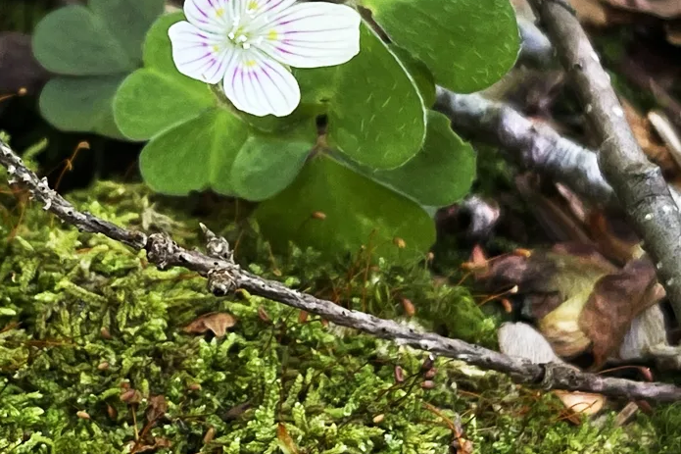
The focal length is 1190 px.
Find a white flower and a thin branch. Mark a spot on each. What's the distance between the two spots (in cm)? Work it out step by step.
White flower: pixel (260, 23), depth ~ 11.4 cm
Thin branch: pixel (526, 143), depth ~ 13.0 cm
Offset in the image plane ~ 3.1 cm
Depth offset = 13.0 - 11.4 = 1.6 cm
Straight-line distance = sqrt(offset in the image plane**2 + depth offset**2) = sqrt(3.1**2 + 1.6**2) = 3.5 cm
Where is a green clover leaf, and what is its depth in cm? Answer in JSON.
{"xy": [95, 50], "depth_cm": 13.8}
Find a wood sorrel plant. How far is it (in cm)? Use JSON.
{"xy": [342, 54], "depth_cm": 10.8}
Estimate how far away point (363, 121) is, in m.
0.116
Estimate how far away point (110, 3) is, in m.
0.139
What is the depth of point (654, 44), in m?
0.153
